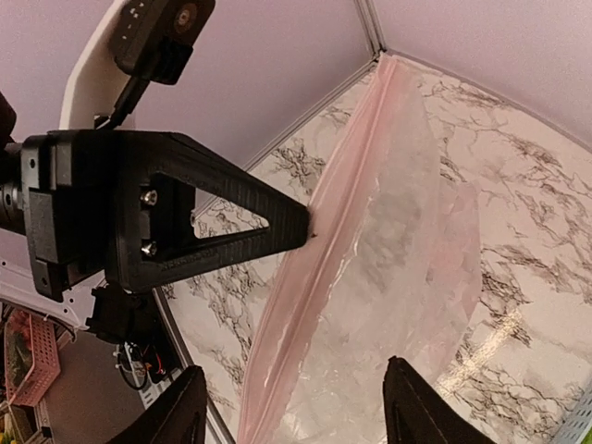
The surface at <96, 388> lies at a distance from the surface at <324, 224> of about 0.672m.
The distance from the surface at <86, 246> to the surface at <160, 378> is 0.462m.
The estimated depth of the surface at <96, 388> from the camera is 0.520m.
